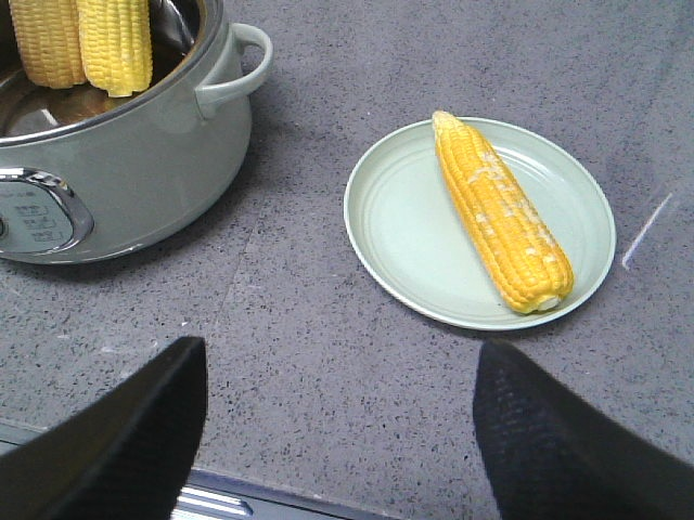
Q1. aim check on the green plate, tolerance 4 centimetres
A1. nope

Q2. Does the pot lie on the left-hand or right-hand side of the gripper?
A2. left

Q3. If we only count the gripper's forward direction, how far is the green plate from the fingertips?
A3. 27.7 centimetres

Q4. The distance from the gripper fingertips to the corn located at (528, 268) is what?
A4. 24.9 centimetres

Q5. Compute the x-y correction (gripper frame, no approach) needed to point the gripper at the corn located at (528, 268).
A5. right by 11.6 centimetres and down by 6.6 centimetres

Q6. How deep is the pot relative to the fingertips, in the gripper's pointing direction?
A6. 21.0 centimetres

